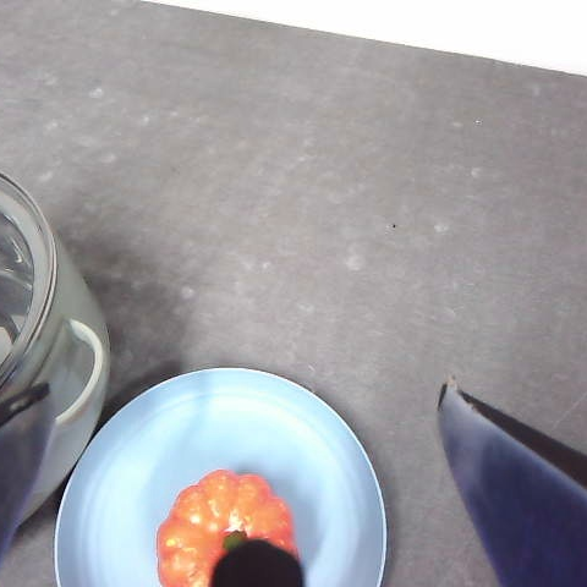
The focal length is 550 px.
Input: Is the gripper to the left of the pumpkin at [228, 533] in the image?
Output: no
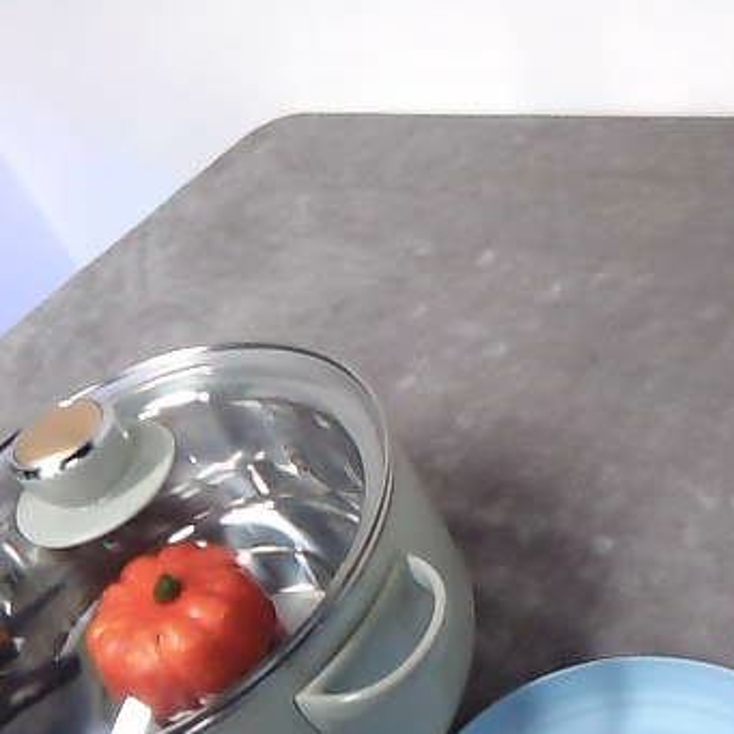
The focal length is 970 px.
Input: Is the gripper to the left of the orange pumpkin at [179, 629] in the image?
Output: no
